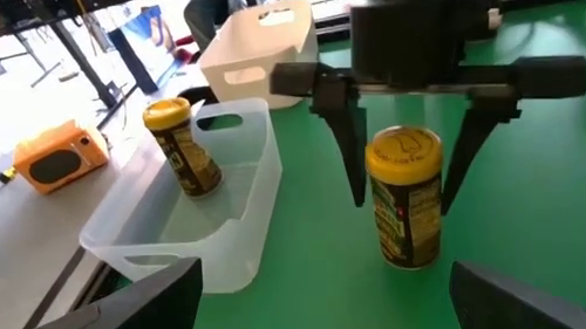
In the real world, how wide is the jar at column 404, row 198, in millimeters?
About 45 mm, judging by the image.
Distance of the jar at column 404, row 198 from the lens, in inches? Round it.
10 in from the camera.
